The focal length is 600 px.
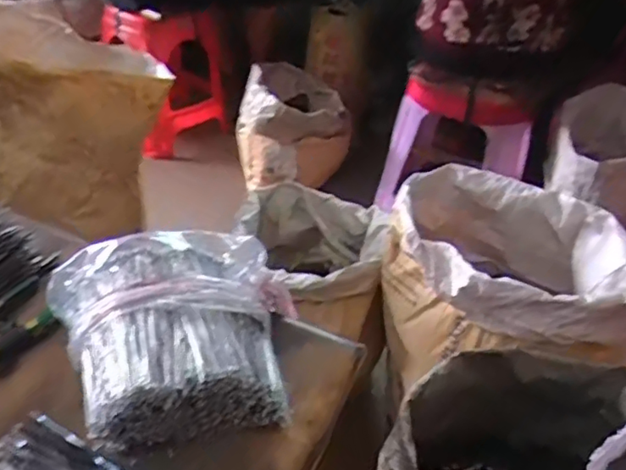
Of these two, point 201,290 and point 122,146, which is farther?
point 122,146

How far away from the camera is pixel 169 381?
0.481 metres

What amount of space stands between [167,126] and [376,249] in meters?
1.195

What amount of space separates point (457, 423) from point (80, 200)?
0.806m

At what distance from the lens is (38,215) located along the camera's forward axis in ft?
3.824

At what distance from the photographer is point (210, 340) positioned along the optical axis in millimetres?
521

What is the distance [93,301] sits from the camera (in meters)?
0.568

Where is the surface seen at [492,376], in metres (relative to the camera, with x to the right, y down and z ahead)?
(0.230, 0.181, 0.761)

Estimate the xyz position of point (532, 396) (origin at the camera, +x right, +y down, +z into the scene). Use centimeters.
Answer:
(28.7, 21.2, 77.9)

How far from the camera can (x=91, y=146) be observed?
3.611ft

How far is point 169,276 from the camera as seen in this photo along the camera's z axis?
0.583 meters

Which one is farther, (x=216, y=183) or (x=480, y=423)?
(x=216, y=183)

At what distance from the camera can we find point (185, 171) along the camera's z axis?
2080mm

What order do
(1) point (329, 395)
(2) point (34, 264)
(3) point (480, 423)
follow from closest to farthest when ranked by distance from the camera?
1. (1) point (329, 395)
2. (2) point (34, 264)
3. (3) point (480, 423)

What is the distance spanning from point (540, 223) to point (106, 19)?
5.191ft

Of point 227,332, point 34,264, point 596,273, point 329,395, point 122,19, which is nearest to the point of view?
point 227,332

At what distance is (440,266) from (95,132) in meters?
0.673

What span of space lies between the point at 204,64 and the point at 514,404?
1692mm

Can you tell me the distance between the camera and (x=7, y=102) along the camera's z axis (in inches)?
41.87

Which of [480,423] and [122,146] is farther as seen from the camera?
[122,146]

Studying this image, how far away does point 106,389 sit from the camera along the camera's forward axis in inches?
18.98

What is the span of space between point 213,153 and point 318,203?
36.98 inches

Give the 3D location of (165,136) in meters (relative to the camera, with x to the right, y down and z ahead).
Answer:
(-0.511, -0.341, 2.068)
